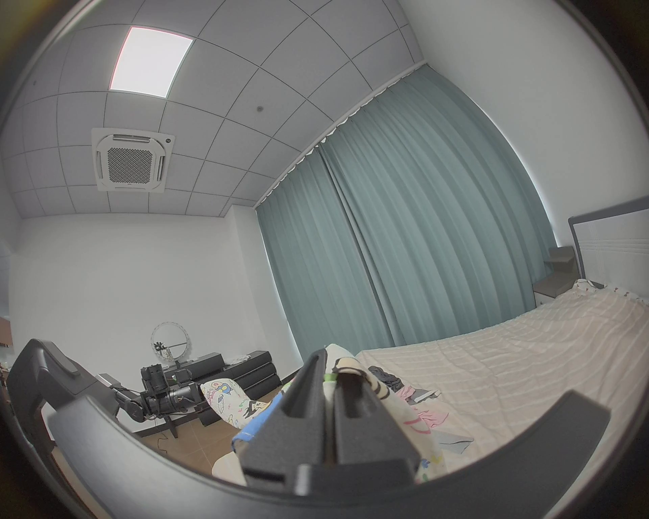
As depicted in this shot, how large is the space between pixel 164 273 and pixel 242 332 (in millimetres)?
1432

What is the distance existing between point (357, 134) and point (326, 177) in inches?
24.99

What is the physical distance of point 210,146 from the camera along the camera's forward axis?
1541 millimetres

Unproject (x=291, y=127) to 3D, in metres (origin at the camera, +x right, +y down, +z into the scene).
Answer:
(-0.385, -1.545, 1.739)

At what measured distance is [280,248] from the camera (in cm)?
264.3

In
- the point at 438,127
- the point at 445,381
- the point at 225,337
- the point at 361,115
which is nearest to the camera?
the point at 445,381

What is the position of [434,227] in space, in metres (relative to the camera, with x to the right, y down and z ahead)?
(0.952, -0.276, 1.343)

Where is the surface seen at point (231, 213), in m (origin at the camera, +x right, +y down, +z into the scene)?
(-1.584, -0.777, 2.719)

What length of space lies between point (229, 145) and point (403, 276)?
2346 millimetres

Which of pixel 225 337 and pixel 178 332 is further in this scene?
pixel 225 337

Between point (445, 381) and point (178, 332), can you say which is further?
point (178, 332)

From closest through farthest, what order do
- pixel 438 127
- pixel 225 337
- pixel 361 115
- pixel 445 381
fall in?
pixel 445 381 → pixel 438 127 → pixel 361 115 → pixel 225 337

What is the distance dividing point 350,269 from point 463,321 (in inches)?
48.04

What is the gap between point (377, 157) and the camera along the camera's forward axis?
1612 millimetres

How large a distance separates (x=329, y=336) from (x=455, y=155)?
2.394 m

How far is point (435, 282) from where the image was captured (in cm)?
136.2

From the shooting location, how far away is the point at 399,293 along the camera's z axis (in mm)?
1570

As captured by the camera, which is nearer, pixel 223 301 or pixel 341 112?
pixel 341 112

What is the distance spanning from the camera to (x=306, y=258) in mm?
2307

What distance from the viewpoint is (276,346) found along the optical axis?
2.351m

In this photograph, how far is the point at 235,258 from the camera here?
2.656 meters

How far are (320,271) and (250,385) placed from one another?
175.3cm

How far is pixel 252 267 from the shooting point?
8.439 ft
